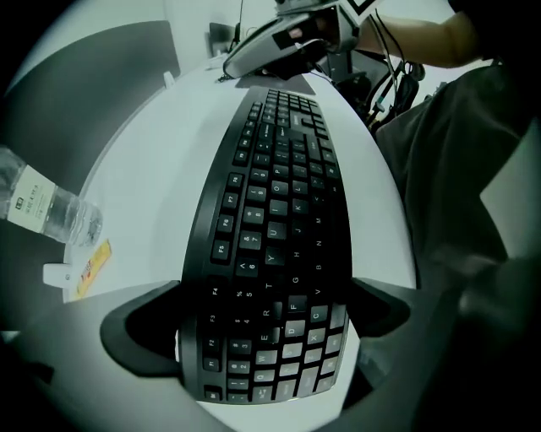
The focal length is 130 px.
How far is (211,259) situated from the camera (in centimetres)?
9.8

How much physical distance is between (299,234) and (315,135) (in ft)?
0.424

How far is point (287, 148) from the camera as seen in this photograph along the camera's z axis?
131 mm

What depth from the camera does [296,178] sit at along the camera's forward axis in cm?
12.3

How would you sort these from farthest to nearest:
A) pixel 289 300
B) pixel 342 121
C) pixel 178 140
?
pixel 342 121 > pixel 178 140 > pixel 289 300

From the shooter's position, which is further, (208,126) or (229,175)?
(208,126)

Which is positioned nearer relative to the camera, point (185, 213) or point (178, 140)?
point (185, 213)

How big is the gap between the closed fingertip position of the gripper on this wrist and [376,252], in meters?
0.113

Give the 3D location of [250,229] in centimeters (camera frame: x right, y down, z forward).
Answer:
(-1.7, 1.2, 10.7)

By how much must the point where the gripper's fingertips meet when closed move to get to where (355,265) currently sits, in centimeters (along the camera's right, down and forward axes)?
(7.9, -0.3, 0.2)

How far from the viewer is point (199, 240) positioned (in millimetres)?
101

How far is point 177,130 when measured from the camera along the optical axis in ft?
0.530

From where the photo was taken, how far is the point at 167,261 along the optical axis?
0.102 m

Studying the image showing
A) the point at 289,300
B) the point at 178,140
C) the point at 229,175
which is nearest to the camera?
the point at 289,300

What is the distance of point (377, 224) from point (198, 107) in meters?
0.361

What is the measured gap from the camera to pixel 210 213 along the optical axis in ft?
0.350

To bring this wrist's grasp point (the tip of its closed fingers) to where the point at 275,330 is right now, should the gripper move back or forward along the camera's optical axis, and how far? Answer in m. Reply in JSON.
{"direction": "back", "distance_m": 0.024}

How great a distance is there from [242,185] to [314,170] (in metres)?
0.076

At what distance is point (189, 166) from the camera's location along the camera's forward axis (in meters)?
0.139

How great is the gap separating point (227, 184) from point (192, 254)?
7.1 centimetres

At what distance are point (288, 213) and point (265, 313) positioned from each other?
3.50 inches

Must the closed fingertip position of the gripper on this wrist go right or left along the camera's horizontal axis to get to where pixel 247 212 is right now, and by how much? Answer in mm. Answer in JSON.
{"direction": "left", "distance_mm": 28}

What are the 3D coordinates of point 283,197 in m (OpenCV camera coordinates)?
(0.012, -0.018, 0.117)

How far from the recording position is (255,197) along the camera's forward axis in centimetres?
11.4

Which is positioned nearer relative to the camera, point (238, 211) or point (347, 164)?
point (238, 211)

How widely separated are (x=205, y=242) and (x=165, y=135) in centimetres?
20.9

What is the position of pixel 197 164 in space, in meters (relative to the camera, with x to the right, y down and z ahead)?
(-0.092, -0.065, 0.140)
